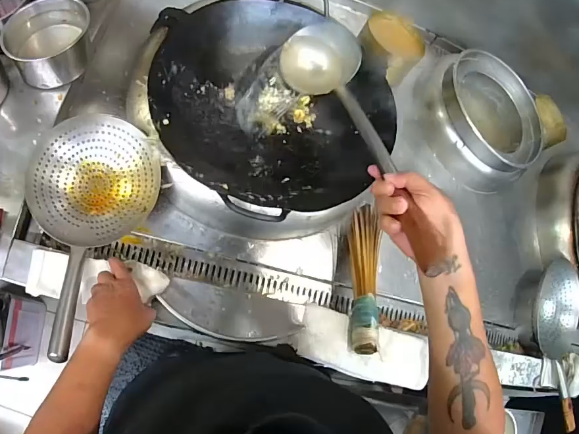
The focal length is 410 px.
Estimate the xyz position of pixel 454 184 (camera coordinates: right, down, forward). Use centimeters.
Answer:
(42.8, -8.9, 97.9)

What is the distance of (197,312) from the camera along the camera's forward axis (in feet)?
2.038

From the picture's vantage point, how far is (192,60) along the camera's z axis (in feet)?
2.351

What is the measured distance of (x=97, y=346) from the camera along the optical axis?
447 mm

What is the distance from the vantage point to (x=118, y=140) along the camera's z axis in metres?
0.663

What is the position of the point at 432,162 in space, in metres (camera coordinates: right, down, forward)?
(0.364, -0.140, 0.970)

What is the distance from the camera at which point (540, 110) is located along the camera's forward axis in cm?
101.1

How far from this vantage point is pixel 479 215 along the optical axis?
97.4cm

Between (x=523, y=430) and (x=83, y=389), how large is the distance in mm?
1031

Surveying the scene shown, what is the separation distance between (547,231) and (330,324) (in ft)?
2.678

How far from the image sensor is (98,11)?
724 mm

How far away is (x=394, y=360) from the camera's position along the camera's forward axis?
68.5 centimetres

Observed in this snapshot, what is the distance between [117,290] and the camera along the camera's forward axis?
525 mm

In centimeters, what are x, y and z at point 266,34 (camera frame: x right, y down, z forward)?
(-3.2, -36.8, 75.7)

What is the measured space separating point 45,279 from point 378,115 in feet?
2.146
